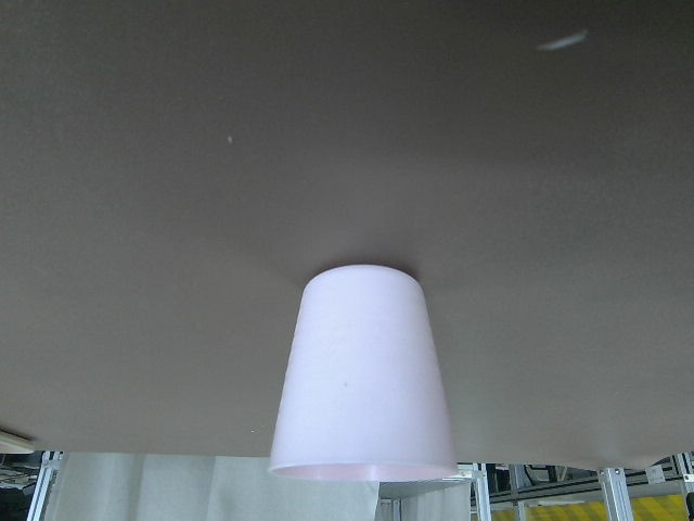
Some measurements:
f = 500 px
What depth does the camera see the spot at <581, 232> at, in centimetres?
20.0 centimetres
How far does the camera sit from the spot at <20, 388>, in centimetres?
43.2 centimetres
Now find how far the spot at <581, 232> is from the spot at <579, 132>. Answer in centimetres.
6.1 centimetres
